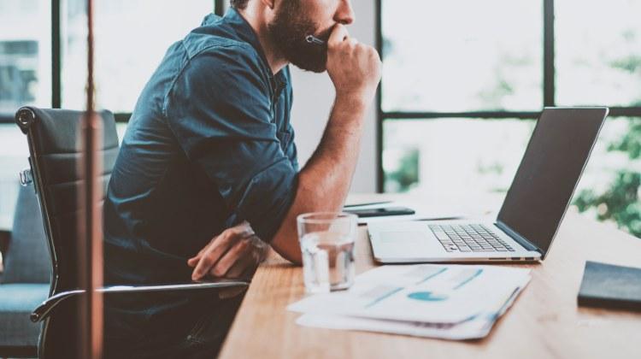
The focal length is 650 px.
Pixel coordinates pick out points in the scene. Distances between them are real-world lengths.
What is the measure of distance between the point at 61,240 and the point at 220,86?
0.44 meters

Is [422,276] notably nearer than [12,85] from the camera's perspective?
Yes

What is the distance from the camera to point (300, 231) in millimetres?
892

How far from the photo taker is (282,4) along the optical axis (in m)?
1.45

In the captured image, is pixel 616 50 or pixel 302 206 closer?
pixel 302 206

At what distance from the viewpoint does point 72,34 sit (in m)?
3.58

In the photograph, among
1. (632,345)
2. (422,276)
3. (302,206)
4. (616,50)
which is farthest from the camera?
(616,50)

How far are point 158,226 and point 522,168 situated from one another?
0.75 metres

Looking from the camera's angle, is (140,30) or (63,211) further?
(140,30)

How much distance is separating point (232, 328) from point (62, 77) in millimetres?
3195

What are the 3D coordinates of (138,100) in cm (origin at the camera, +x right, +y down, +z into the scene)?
(-38, -16, 135)

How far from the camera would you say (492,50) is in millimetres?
3434

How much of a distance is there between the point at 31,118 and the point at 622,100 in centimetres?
303

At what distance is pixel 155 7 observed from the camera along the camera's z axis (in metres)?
3.52

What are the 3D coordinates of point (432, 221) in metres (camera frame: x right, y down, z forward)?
(0.25, 0.09, 1.45)

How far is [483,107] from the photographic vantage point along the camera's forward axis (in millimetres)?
3418

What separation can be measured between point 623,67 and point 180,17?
7.72 feet

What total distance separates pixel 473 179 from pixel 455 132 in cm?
27

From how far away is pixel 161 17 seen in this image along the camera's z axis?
11.5 ft

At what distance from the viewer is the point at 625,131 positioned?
11.1 feet

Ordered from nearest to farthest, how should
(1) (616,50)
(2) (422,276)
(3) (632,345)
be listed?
1. (3) (632,345)
2. (2) (422,276)
3. (1) (616,50)

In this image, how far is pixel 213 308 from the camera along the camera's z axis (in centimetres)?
120

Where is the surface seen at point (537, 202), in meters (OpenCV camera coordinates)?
(0.38, 0.04, 1.15)
